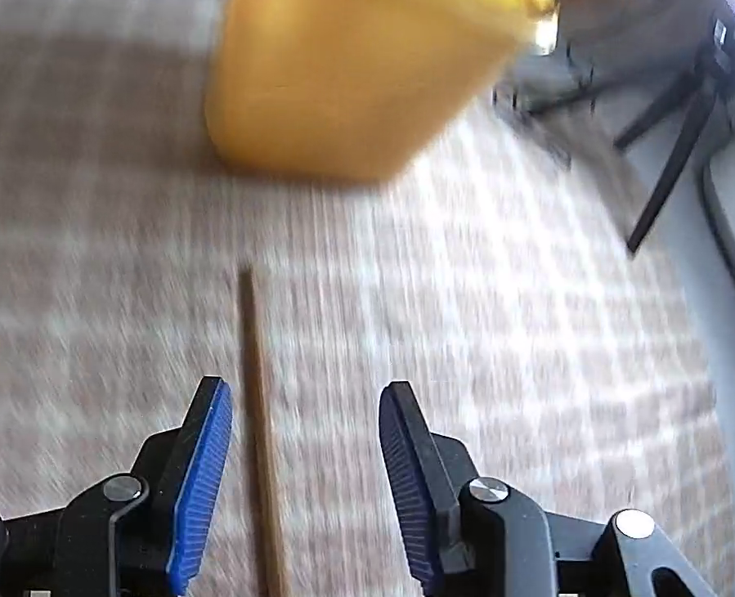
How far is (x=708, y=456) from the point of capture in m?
0.337

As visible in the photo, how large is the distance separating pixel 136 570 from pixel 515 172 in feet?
1.164

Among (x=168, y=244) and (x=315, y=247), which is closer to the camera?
(x=168, y=244)

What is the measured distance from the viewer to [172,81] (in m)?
0.252

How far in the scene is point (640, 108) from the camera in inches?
22.72

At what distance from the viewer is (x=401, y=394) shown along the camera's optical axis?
107 millimetres

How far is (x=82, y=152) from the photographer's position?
0.691 feet

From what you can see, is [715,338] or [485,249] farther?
[715,338]

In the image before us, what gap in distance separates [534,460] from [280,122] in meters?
0.218

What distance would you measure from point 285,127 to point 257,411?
12.7 centimetres

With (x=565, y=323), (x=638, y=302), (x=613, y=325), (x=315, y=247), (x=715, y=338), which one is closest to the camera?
(x=315, y=247)

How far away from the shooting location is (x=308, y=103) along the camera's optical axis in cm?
20.5

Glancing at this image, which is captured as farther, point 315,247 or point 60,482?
point 315,247

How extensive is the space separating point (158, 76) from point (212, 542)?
243 millimetres

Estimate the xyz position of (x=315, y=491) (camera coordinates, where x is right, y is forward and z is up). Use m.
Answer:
(-0.020, 0.200, -0.081)

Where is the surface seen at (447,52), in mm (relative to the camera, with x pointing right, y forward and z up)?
(34, 184, 97)

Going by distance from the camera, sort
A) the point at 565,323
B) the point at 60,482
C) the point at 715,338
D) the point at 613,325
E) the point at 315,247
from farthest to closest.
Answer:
the point at 715,338
the point at 613,325
the point at 565,323
the point at 315,247
the point at 60,482

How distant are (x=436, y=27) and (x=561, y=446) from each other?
22.9cm

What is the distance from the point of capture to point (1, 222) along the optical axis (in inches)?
7.05

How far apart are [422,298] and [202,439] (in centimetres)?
18.8

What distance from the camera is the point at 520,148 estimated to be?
0.375 metres

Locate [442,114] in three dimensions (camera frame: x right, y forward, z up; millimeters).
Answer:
(37, 227, 86)

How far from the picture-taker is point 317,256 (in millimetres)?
248
